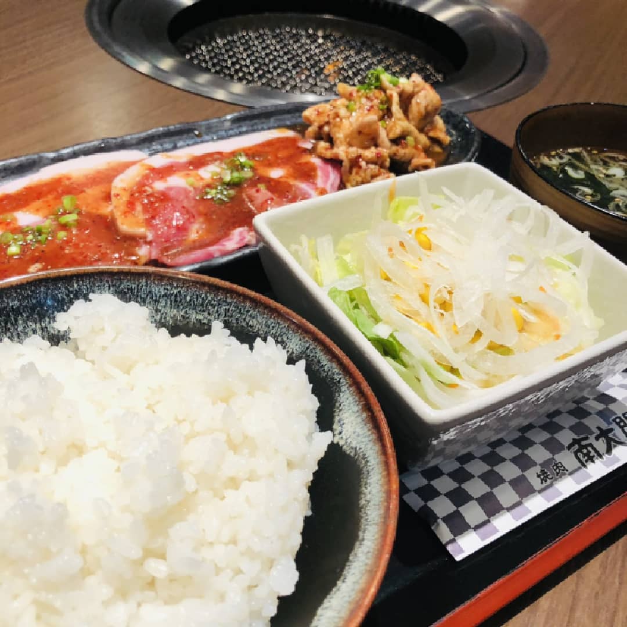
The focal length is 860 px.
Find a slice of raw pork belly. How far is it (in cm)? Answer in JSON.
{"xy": [198, 204], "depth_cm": 46.0}
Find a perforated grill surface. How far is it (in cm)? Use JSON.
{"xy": [299, 56], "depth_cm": 66.6}
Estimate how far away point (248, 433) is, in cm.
32.4
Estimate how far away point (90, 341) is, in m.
0.344
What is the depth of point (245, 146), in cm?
50.7
